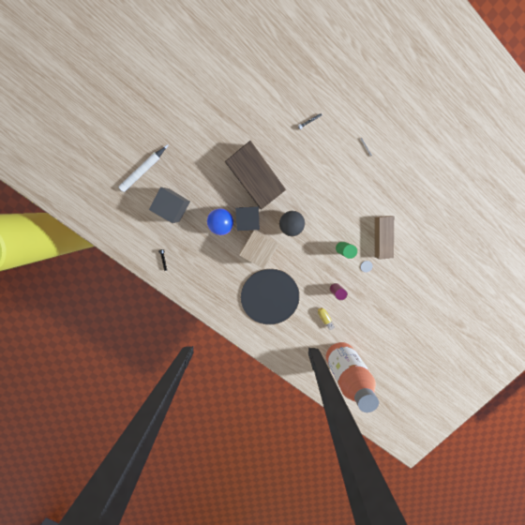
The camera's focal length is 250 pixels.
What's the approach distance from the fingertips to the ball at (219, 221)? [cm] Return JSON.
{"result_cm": 22.0}
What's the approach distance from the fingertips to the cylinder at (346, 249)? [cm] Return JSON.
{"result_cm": 23.1}
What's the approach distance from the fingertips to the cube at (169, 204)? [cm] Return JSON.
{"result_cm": 22.0}
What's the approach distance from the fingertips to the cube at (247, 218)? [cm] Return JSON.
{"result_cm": 22.8}
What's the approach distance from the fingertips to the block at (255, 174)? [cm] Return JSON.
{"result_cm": 23.2}
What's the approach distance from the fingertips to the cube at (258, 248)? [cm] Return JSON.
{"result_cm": 21.9}
